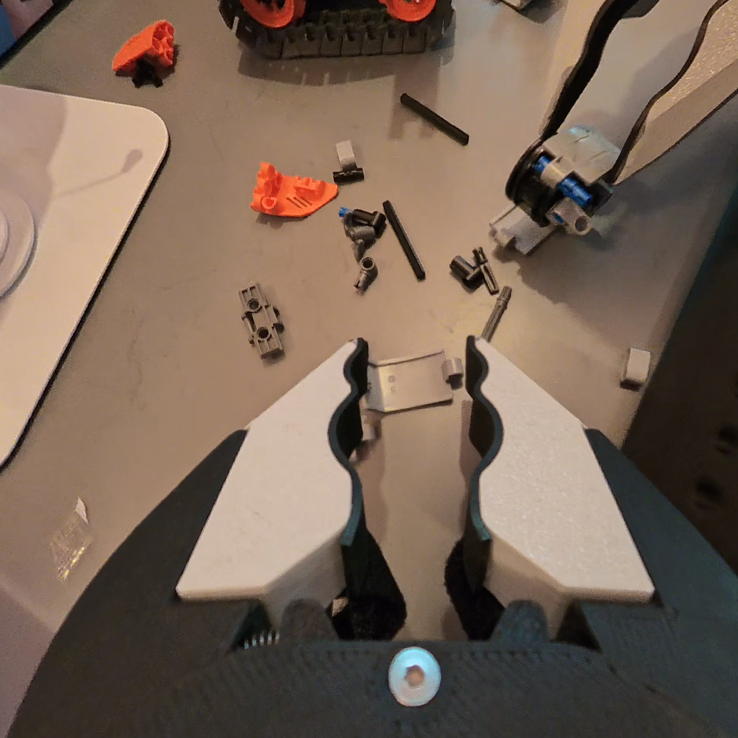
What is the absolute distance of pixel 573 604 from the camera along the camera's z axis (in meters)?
0.057

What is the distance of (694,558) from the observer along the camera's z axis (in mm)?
59

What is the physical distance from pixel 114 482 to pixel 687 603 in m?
0.220

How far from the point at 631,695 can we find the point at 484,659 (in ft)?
0.054

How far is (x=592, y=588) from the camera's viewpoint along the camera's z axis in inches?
2.25

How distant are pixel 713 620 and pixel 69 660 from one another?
0.284ft

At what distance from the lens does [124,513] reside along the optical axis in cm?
19.9

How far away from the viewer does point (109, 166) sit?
0.262 meters

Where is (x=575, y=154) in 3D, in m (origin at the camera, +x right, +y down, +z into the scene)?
(0.078, -0.079, 0.150)

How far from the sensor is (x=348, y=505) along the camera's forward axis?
7.5 cm

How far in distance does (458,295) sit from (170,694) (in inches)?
6.94

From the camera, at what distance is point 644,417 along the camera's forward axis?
152mm

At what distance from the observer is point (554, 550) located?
0.063m

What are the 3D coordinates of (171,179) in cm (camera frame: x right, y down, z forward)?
(-10.6, -10.5, 25.4)

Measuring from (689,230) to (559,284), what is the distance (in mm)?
66

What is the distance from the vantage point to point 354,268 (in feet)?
0.698

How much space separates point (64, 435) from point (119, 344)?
0.163 ft

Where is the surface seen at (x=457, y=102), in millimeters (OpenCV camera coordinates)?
(51, -145, 230)
